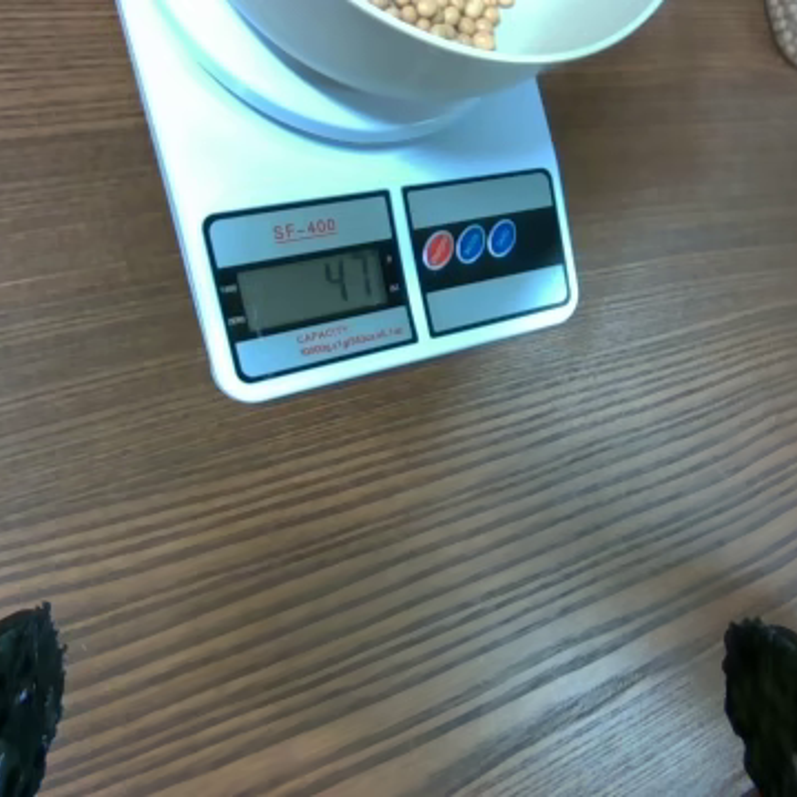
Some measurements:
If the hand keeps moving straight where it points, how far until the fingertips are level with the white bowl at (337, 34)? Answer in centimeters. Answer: 13.6cm
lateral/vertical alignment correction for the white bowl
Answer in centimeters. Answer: Left: 1.9cm and up: 7.6cm
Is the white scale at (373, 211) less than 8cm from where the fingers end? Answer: No
